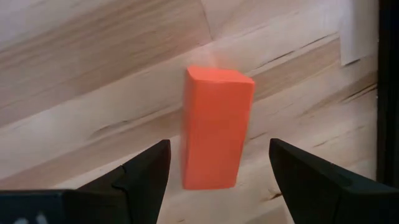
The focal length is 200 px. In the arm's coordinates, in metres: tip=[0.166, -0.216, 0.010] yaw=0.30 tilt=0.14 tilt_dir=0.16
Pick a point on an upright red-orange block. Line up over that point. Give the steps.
Upright red-orange block: pixel (215, 126)
Spot straight below the gripper: (223, 146)
Offset right in the picture ~ -0.005 m
Offset up in the picture ~ 0.014 m
Picture right, in the arm's axes = (cos(yaw), sin(yaw)) = (cos(0.30), sin(0.30)) = (0.955, 0.296)
Picture up, in the arm's axes = (-sin(yaw), cos(yaw)) = (-0.296, 0.955)
Move = offset right * picture right + offset up * picture up = -0.005 * (0.955, 0.296) + 0.014 * (-0.296, 0.955) = (-0.009, 0.012) m
Target = tip + move = (0.166, -0.216) + (-0.009, 0.012) = (0.157, -0.204) m
Length of the move = sqrt((-0.009)**2 + 0.012**2) = 0.015 m
Lined up before the move (within 0.02 m)? 0.015 < 0.02, so yes
